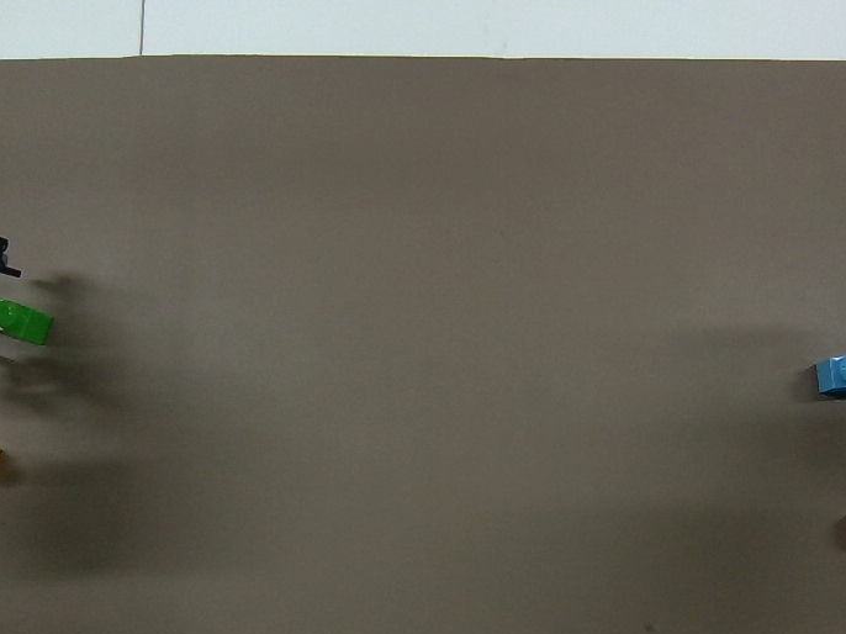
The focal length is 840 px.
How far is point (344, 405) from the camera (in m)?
0.857
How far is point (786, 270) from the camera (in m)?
0.876
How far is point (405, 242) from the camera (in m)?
0.880
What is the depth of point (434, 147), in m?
0.889
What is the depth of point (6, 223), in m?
0.880
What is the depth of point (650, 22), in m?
0.910
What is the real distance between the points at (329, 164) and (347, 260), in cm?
10.4
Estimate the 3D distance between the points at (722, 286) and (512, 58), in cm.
32.9
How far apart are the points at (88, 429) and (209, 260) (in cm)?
21.0
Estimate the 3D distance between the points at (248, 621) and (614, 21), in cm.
73.4
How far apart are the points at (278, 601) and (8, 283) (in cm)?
43.4
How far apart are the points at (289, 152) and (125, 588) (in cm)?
47.6
